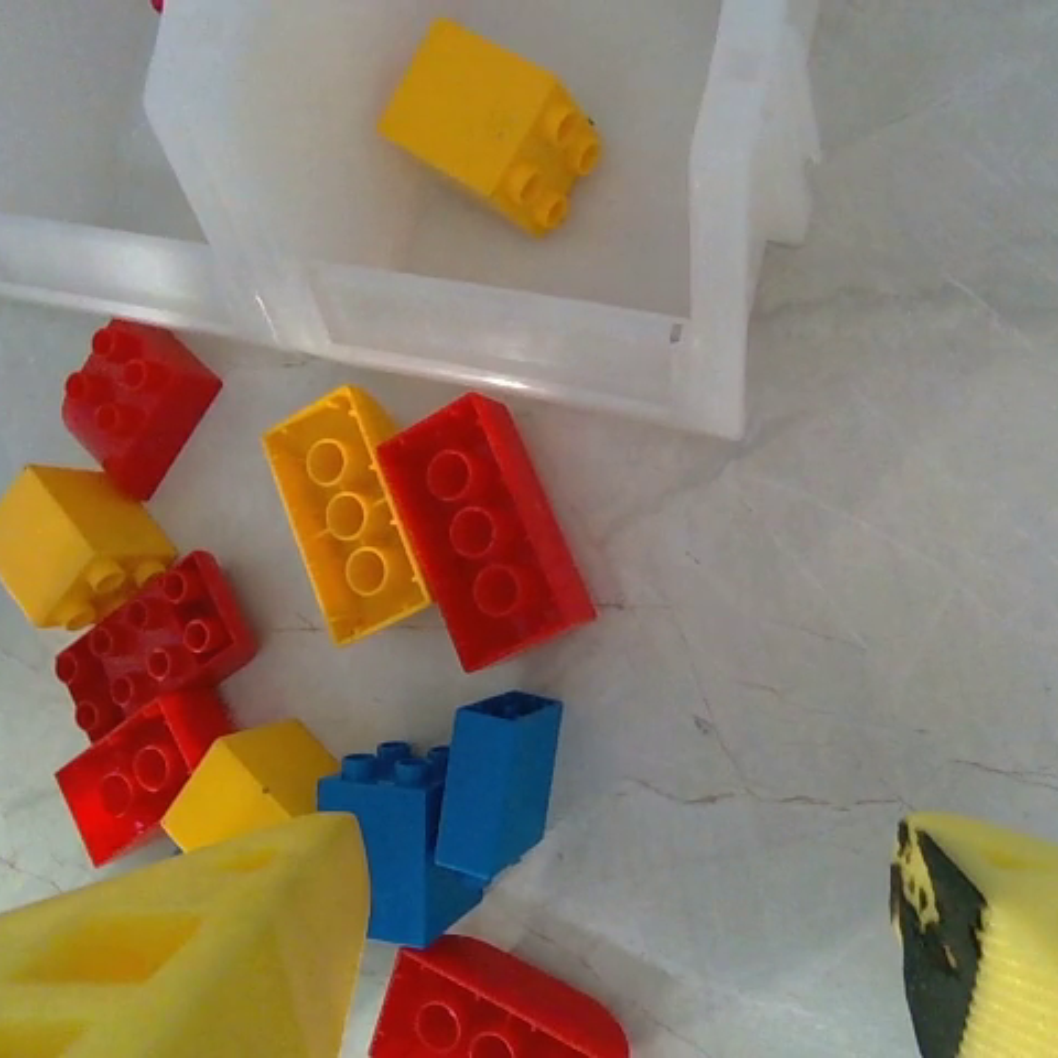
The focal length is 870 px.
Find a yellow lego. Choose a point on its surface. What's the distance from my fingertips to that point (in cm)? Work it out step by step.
Where the fingertips would meet: pixel (627, 858), depth ≈ 9.3 cm
Yellow lego: pixel (474, 111), depth ≈ 20.5 cm
Forward = object depth - fingertip depth = 20.5 - 9.3 = 11.2 cm
Right of the fingertips ≈ -3.4 cm
Down from the fingertips ≈ -13.5 cm
Straight-line distance = √(forward² + right² + down²) = √(11.2² + (-3.4)² + (-13.5)²) = 17.9 cm
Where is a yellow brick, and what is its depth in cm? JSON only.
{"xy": [254, 781], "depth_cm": 22.5}
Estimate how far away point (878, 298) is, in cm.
20.9
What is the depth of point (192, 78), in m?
0.176
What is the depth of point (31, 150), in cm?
25.9
